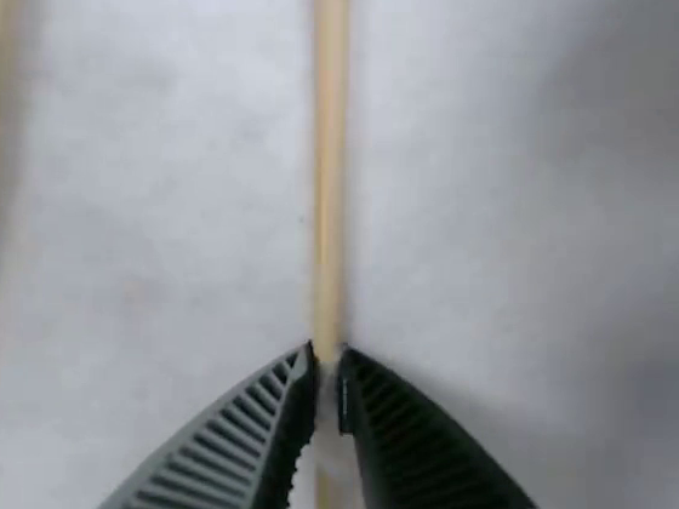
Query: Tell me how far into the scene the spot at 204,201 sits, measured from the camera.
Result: 0.110 meters
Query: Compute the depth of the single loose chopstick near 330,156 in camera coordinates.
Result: 0.105 meters
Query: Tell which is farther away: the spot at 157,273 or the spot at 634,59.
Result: the spot at 157,273
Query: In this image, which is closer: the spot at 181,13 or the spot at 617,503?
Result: the spot at 181,13
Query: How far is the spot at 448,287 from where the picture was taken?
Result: 0.115 meters
